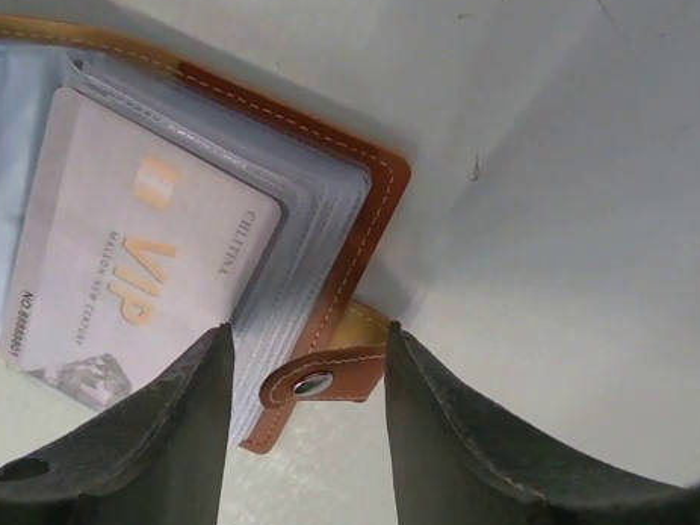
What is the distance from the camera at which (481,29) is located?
13.7cm

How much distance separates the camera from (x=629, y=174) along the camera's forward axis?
0.148m

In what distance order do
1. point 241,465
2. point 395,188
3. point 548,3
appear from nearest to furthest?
1. point 548,3
2. point 395,188
3. point 241,465

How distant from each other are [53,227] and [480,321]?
10.9 centimetres

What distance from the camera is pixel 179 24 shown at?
0.143m

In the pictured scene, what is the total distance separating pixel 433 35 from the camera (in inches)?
5.47

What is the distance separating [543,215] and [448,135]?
1.17 inches

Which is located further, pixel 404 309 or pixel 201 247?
pixel 404 309

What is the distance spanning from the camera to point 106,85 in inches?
5.37

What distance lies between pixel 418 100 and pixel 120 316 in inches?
3.54

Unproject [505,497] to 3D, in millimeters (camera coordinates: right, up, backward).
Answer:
(14, -22, -61)

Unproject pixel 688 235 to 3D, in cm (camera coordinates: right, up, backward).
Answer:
(7.8, 0.6, -15.4)

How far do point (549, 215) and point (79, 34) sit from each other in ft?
0.379

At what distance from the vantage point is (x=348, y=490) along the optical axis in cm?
20.5

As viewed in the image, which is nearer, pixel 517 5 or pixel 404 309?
pixel 517 5

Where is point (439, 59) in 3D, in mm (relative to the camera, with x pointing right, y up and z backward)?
(19, 43, -141)

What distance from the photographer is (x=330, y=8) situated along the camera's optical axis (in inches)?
5.44

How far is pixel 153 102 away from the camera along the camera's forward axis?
0.138 meters

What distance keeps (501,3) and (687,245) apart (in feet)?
0.233

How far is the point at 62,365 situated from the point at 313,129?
9.4 centimetres

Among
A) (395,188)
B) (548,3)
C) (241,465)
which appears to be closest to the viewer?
(548,3)

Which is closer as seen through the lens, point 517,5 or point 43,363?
point 517,5

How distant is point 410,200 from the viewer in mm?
157
